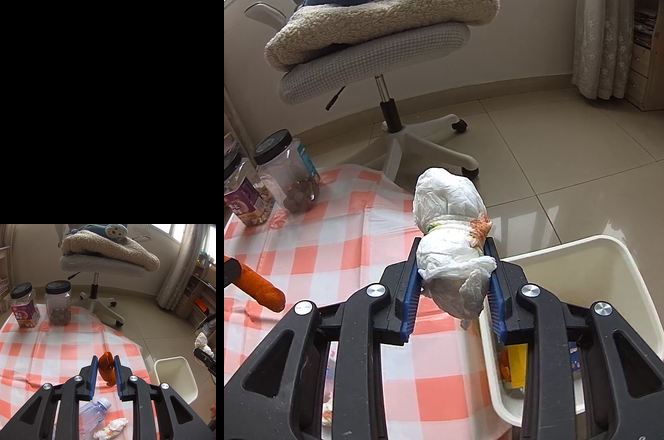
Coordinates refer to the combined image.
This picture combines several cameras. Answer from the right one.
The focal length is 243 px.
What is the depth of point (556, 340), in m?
0.052
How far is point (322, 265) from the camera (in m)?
0.341
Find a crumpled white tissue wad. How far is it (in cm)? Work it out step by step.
Location: (451, 240)
Endpoints: (416, 251), (483, 245)
Apparent size = √((483 - 416)² + (251 - 245)²) = 67 px
Physical size ≈ 2.9 cm
Depth = focal length · physical size / apparent size = 243 · 2.9 / 67 = 10.5 cm
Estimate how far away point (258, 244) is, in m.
0.388
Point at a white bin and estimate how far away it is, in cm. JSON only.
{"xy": [640, 283], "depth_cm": 23.3}
